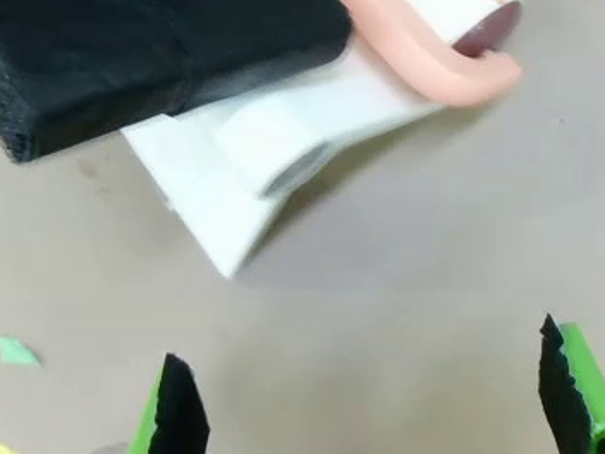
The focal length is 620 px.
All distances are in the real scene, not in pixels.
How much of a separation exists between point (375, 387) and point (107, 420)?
117 millimetres

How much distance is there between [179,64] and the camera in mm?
122

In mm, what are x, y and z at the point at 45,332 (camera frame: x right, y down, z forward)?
(-116, 48, 262)

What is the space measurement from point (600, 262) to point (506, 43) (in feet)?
0.31

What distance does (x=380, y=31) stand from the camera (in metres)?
0.17

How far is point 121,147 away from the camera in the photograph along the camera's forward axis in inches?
10.19

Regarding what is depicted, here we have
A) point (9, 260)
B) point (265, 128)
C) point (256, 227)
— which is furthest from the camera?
point (9, 260)

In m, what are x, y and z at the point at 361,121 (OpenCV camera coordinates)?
(0.016, -0.028, 0.164)

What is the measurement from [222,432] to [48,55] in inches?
7.08

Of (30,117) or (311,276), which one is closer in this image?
(30,117)

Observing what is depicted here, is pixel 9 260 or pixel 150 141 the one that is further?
pixel 9 260

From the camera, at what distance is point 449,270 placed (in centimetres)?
23.0

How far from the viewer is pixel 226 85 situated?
0.14 meters

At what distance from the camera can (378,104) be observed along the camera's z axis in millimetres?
169

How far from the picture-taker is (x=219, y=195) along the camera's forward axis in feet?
0.70

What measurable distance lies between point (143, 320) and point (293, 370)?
6.6 cm

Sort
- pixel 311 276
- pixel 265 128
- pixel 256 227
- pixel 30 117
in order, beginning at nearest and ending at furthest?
pixel 30 117
pixel 265 128
pixel 256 227
pixel 311 276

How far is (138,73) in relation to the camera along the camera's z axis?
11.5cm

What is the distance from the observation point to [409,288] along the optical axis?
0.23 m

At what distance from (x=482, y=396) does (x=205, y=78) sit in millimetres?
164

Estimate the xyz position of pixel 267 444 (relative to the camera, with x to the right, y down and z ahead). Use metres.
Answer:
(-0.015, 0.088, 0.240)

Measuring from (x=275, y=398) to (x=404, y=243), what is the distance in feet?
0.26

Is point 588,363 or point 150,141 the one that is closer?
point 588,363
